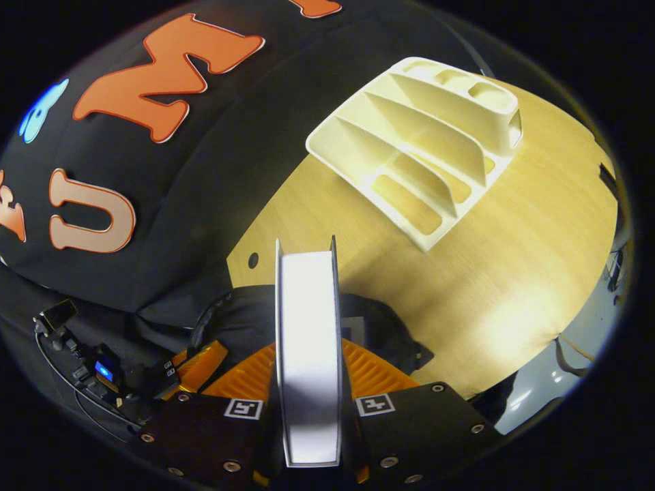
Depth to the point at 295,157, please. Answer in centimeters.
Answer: The point at 295,157 sits about 57.3 cm away.
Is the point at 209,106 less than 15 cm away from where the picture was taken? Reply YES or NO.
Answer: NO
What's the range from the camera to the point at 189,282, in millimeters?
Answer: Its depth is about 713 mm.
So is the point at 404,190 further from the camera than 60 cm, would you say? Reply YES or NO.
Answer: NO
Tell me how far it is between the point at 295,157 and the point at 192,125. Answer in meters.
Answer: Around 0.309 m.
